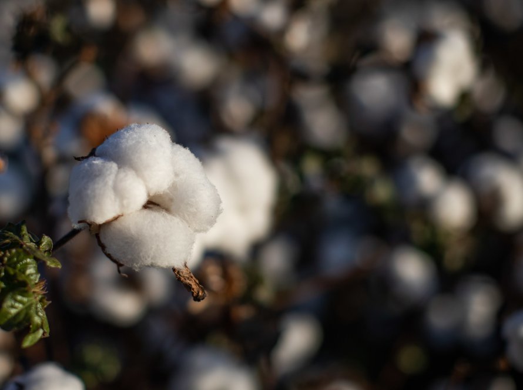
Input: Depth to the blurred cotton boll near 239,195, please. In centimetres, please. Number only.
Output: 55
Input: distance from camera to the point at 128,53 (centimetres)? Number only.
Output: 71
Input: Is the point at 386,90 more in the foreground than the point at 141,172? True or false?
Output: False.
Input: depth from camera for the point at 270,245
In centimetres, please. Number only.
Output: 63
